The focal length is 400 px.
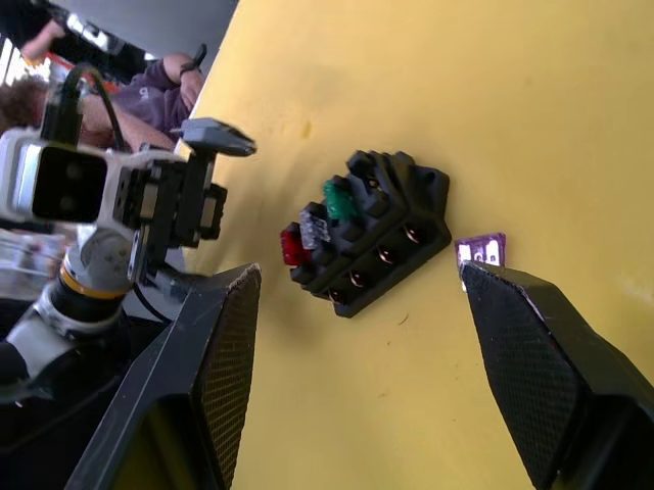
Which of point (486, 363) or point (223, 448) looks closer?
point (223, 448)

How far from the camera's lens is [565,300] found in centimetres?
7.2

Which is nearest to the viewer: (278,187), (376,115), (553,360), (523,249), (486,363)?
(553,360)

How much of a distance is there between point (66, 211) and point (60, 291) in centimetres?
15.1

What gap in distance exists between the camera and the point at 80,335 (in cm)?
34.9

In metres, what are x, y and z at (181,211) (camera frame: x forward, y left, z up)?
(0.245, 0.090, 0.018)

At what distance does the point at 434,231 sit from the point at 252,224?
0.172 meters

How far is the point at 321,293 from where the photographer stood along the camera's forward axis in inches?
7.12

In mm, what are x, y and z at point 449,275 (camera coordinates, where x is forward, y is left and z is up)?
(152, -45, -13)

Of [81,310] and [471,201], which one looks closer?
[471,201]

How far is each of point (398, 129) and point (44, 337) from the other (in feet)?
1.112

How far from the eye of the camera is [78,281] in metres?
0.323

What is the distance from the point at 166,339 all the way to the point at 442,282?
0.111 meters

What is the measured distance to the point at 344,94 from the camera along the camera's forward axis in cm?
23.8

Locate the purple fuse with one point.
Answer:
(481,249)

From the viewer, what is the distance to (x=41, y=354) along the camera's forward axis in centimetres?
33.3

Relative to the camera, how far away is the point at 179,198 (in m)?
0.245

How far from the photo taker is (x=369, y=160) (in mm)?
162
